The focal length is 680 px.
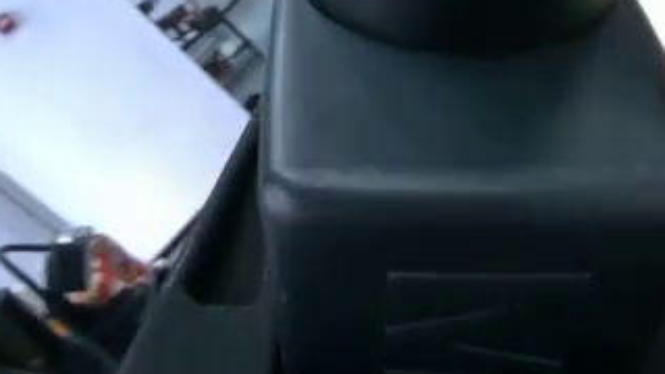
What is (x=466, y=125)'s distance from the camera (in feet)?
0.192

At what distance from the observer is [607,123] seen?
0.059 meters

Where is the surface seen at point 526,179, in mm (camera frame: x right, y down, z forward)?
(16, -1, 55)

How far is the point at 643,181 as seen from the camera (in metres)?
0.055

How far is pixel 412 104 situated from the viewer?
0.197ft

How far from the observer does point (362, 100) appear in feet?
0.198

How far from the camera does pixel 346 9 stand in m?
0.065

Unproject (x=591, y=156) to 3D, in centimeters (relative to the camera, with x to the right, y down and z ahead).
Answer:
(2.2, -0.3, 5.6)

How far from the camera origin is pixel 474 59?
0.209 ft

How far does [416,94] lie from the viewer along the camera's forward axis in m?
0.061

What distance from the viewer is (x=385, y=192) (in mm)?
55

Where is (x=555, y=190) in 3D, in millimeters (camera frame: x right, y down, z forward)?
(18, 0, 55)
